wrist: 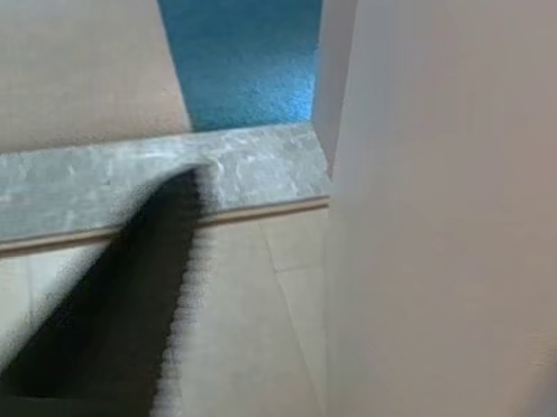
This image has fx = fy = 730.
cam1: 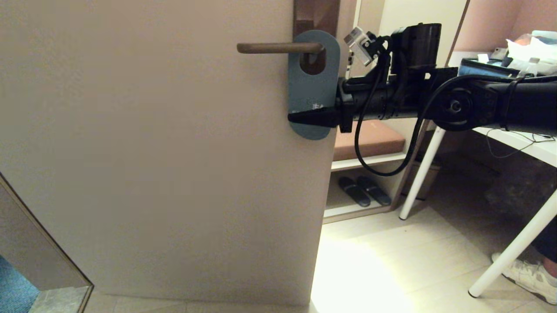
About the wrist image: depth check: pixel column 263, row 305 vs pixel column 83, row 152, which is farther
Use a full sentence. Seen from the camera, of pixel column 263, row 305 and pixel column 83, row 152 the further one is pixel column 83, row 152.
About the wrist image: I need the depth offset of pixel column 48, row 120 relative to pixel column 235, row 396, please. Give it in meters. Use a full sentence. With pixel column 235, row 396 set to zero depth, pixel column 48, row 120 sits at 0.43 meters.
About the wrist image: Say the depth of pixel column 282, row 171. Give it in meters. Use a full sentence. Measured from the camera, pixel column 282, row 171 is 1.46 meters away.
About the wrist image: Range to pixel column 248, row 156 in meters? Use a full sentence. The camera's distance to pixel column 248, row 156 comes out to 1.48 meters.
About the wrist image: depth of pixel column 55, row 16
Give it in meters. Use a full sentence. From the lens, pixel column 55, row 16 is about 1.82 meters away.
